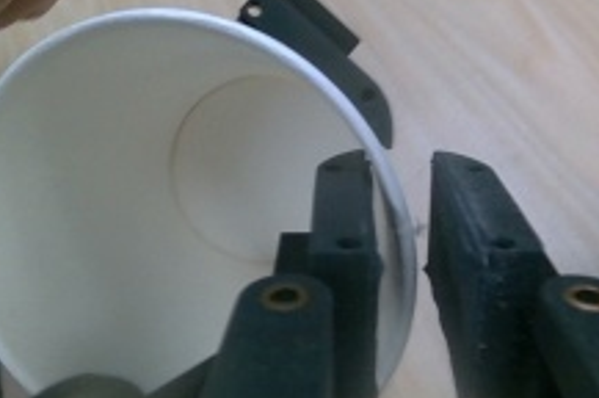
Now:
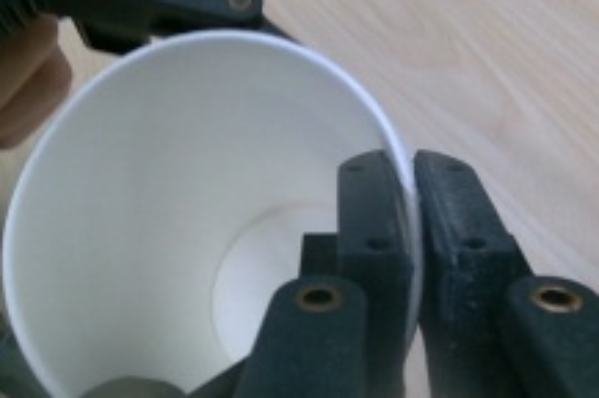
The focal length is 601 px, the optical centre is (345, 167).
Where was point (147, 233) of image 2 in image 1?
[143, 122]
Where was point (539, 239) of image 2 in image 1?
[557, 177]
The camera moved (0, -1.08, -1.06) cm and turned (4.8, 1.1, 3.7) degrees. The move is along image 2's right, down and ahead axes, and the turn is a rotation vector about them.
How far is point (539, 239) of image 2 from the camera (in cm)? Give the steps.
Same point in image 1: (557, 177)
Lens distortion: small
Corrected for the turn = (557, 177) rotated by (-4.8, -1.1, -3.7) degrees = (547, 214)
Disparity in y = 214 - 239 = -25 px
Pixels from centre = 214 - 167 = 47 px
Depth = (focal length * move down - pixels from centre * move ahead) / disparity = (601 * (-1.08) - 47 * (-1.06)) / (-25) = (-649.08 - (-49.82)) / (-25) = -599.26 / (-25) = 24.0 cm
